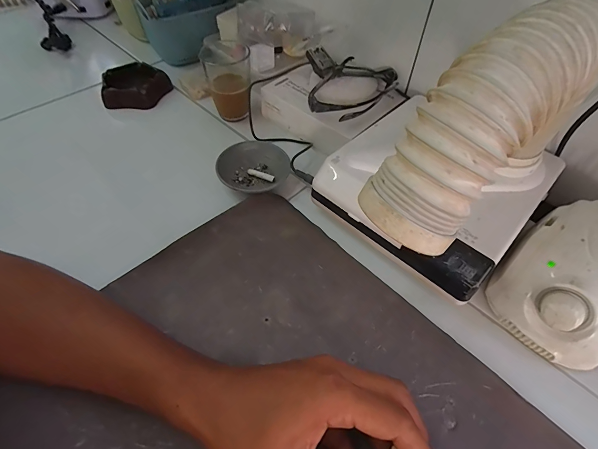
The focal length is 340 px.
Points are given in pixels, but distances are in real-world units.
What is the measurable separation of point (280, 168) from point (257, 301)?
178 mm

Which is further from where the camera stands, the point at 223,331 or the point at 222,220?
the point at 222,220

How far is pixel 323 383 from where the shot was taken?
0.700 ft

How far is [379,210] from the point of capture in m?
0.191

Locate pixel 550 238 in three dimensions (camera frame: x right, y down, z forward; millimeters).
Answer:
(222, 12, 296)

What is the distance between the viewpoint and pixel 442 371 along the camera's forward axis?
0.292 meters

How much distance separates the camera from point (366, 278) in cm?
34.4

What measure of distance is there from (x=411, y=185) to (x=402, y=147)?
2.3 cm

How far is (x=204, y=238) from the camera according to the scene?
37.0 cm

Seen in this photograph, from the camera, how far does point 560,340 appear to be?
0.277m

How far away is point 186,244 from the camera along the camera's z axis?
0.363m

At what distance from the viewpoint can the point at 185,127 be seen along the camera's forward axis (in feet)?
2.126

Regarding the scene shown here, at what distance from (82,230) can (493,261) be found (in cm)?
89.0

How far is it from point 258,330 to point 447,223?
0.201 m

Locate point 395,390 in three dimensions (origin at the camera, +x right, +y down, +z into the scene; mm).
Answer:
(68, 116, 234)

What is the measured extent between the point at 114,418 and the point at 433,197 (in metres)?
0.288

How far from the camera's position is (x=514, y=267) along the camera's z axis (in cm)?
30.8

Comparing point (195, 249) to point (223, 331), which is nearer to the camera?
point (223, 331)

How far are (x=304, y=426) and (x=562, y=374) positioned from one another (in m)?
0.242

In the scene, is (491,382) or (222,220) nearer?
(491,382)

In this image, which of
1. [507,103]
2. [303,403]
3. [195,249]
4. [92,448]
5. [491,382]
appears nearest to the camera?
[507,103]

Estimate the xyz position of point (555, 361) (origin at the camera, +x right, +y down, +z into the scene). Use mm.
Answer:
(221, 118, 288)

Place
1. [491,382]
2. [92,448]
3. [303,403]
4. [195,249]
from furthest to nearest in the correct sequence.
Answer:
[195,249], [491,382], [92,448], [303,403]
